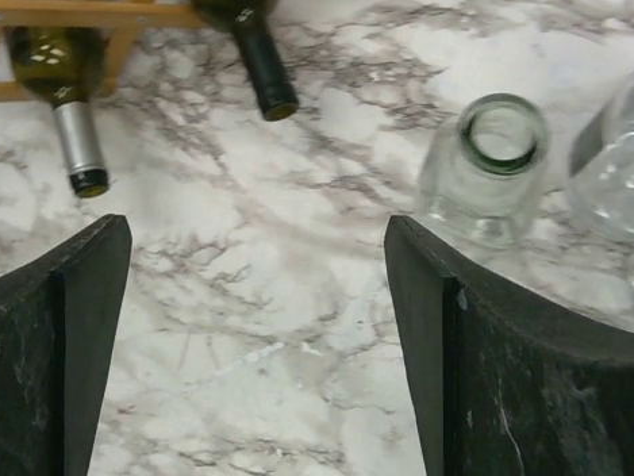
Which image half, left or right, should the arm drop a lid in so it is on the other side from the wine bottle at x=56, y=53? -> Right
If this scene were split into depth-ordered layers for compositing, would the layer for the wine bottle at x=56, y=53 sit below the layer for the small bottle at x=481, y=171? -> Yes
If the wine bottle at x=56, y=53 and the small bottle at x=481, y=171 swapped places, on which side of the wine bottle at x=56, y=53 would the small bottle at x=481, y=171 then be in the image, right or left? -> Left
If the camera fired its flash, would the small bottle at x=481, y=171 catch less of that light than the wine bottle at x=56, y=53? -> No
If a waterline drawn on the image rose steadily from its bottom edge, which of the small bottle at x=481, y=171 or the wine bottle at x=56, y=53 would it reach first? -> The small bottle
